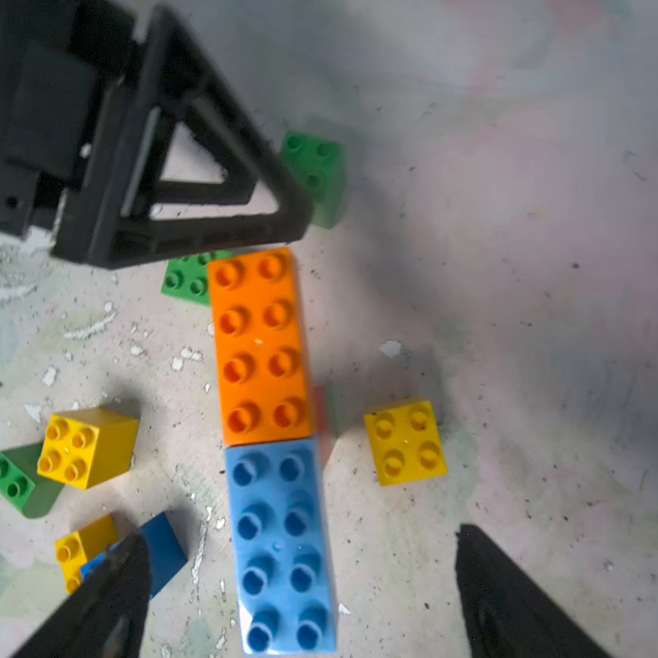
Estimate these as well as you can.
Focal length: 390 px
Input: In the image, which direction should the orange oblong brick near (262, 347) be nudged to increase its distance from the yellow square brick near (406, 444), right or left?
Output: Left.
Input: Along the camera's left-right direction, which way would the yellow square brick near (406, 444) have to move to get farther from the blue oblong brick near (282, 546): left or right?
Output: Right.
